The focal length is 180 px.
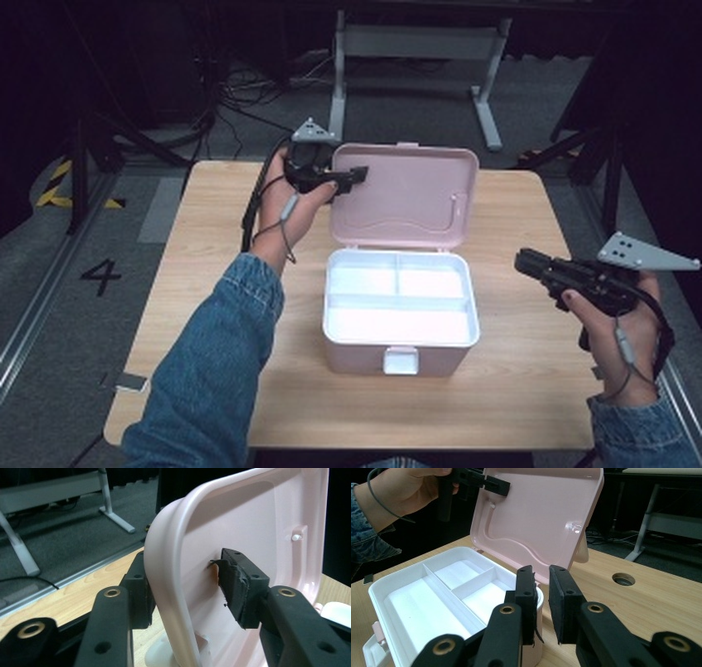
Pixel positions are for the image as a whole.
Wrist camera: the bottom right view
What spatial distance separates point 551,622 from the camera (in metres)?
0.341

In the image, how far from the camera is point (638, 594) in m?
0.381

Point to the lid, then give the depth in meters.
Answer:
[537,518], 0.269 meters

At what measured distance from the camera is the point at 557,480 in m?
0.248

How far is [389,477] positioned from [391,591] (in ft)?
0.558

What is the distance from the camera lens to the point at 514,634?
0.184ft

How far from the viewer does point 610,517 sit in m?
1.988

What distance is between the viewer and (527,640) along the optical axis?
7.9 cm

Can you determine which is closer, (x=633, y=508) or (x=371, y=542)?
(x=371, y=542)

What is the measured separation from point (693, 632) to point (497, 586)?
1.105 ft

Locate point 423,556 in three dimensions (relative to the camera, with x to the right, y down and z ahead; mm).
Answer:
(-340, -34, 593)

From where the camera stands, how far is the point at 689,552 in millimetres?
1626

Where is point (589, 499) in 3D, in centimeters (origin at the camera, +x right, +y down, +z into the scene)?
(7.6, -8.2, 21.5)

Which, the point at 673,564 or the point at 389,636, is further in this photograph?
the point at 673,564

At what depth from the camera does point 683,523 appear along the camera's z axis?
134.3 cm

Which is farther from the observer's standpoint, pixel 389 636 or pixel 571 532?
pixel 571 532

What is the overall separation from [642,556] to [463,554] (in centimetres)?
175.8

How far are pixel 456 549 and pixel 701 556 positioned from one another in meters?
2.049
